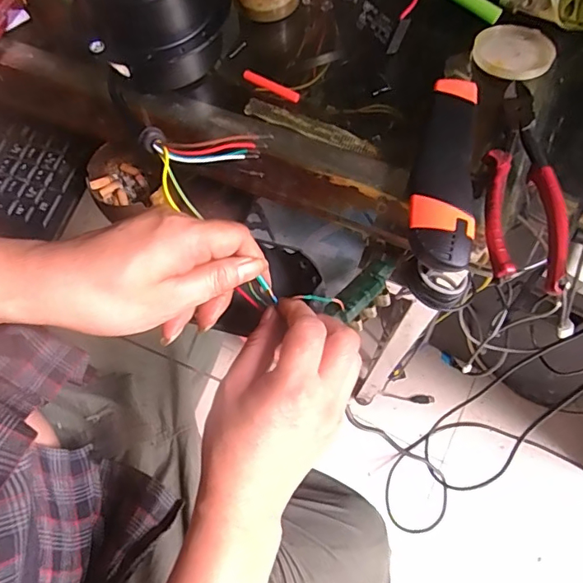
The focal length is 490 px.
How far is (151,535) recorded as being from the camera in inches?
16.54

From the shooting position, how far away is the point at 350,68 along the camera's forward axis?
47.7 cm

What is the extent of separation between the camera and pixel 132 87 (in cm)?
35.8

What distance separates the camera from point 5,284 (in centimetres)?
27.8

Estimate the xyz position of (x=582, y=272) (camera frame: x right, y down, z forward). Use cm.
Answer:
(29.4, -2.0, 48.9)

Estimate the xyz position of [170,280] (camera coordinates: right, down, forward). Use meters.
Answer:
(-0.074, -0.007, 0.298)

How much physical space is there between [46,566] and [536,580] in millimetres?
1014

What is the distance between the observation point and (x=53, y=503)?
36.9 cm

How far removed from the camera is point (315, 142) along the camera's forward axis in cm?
34.6

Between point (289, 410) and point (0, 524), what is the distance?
18.2 cm

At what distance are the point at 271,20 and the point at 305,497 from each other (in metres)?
0.456

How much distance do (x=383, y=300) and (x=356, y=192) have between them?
0.388 feet

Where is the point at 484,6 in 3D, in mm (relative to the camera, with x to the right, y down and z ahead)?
(146, -215, 367)

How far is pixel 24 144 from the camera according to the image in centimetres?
47.6

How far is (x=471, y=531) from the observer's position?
1041 millimetres

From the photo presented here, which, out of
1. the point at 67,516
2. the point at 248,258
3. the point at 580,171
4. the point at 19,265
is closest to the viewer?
the point at 19,265

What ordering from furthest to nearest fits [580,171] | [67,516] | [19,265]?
[580,171]
[67,516]
[19,265]

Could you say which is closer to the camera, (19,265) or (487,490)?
(19,265)

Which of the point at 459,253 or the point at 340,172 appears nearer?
the point at 459,253

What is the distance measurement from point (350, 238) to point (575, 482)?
0.952m

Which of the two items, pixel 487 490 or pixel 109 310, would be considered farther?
pixel 487 490

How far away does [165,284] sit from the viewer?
291mm

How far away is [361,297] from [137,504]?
258 mm
